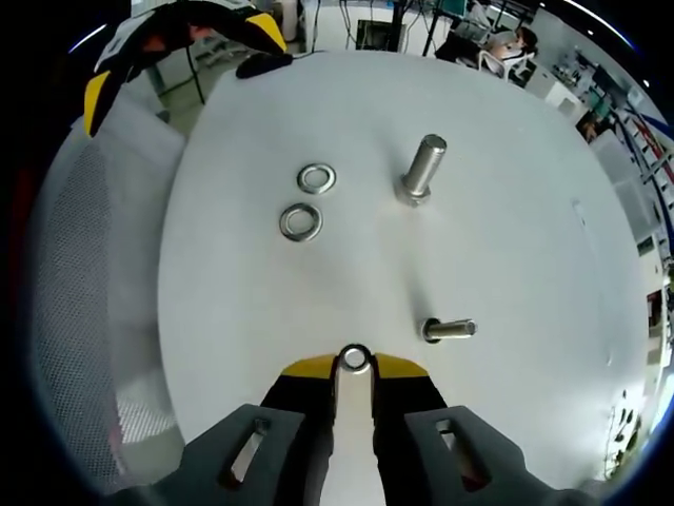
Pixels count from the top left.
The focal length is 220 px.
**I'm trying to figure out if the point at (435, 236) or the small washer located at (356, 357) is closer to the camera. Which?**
The small washer located at (356, 357) is the nearer one.

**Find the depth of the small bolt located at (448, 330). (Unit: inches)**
4.6 in from the camera.

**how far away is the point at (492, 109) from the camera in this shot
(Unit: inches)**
Looks like 11.1 in.

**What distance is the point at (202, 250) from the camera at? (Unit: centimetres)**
The depth is 16.9 cm.

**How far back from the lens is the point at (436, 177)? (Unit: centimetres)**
Its depth is about 20.4 cm.

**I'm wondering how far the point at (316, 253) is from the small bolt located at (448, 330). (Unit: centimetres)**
Somewhere around 10.9 cm.

